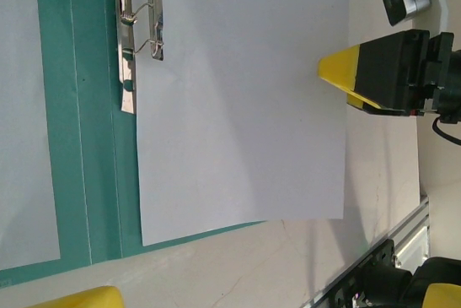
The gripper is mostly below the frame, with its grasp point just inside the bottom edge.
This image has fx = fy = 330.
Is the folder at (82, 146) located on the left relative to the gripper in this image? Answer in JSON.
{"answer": true}
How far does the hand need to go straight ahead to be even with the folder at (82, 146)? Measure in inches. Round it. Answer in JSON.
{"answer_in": 5}
